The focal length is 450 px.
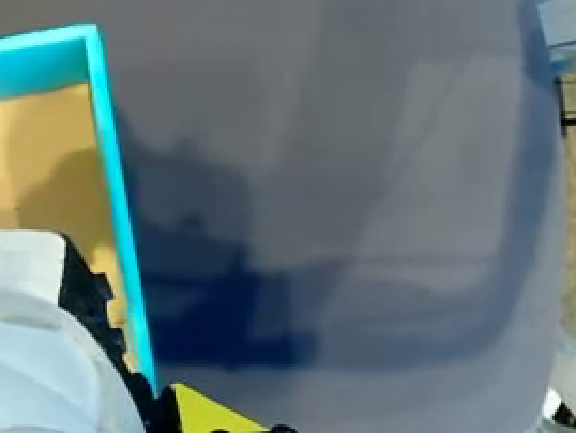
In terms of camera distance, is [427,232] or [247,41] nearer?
[247,41]

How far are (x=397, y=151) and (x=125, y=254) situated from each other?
0.328m

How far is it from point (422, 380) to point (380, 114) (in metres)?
0.320

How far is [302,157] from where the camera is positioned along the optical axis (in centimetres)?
43.2

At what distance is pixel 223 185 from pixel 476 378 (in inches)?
17.91

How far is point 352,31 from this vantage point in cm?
44.5

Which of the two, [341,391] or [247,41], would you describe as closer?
[247,41]

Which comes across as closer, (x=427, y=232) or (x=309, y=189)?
(x=309, y=189)

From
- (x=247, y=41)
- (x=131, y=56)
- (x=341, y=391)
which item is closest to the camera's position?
(x=131, y=56)

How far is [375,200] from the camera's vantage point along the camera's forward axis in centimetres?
47.0

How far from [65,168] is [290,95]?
217mm

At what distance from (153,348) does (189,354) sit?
36mm

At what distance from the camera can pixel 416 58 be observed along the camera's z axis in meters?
0.480

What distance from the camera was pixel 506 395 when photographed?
0.620m

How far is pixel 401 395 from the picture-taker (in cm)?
52.1

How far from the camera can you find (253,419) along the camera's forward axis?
44.3 centimetres

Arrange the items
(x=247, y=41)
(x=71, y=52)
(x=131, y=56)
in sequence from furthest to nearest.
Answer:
(x=247, y=41) → (x=131, y=56) → (x=71, y=52)

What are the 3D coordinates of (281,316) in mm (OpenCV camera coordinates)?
(-4, 97, 440)

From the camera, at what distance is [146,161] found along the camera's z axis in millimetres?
374

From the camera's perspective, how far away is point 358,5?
44.6 cm

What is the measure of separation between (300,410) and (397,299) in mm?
159

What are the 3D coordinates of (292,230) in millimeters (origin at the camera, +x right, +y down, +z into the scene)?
(4, 13, 434)

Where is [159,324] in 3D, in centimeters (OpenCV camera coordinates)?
(-11.4, 9.9, 39.2)
